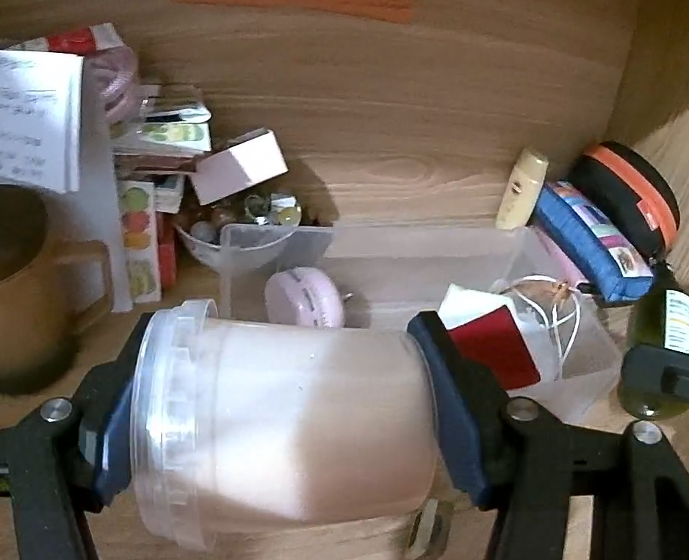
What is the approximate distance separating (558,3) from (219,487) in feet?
1.67

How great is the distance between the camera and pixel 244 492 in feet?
0.28

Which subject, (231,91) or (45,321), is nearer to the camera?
(45,321)

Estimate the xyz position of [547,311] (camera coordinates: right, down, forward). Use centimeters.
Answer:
(16.0, 3.0, 33.1)

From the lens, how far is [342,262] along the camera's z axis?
13.94 inches

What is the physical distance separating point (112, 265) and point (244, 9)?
228 millimetres

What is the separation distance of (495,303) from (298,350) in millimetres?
241

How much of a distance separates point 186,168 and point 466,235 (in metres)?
0.23

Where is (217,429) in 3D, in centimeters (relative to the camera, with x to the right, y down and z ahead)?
(-2.5, 3.1, 8.5)

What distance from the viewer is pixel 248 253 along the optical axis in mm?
333

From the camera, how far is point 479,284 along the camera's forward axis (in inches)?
16.13

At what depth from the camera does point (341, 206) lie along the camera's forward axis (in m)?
0.47

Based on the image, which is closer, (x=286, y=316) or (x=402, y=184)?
(x=286, y=316)

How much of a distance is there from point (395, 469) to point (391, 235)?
26.1 cm

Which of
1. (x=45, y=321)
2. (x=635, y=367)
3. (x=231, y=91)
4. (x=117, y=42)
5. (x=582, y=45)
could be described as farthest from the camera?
(x=582, y=45)

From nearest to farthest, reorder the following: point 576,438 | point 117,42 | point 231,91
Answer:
point 576,438
point 117,42
point 231,91

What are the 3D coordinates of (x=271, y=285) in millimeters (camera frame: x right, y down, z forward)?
(-49, 4, 303)

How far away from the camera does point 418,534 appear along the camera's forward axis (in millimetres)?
221

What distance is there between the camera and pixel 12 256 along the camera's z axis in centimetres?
19.0

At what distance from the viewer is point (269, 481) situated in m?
0.09

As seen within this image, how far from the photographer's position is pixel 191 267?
0.38 meters

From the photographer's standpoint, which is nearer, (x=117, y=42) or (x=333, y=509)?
(x=333, y=509)

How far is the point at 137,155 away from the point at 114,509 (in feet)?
0.72
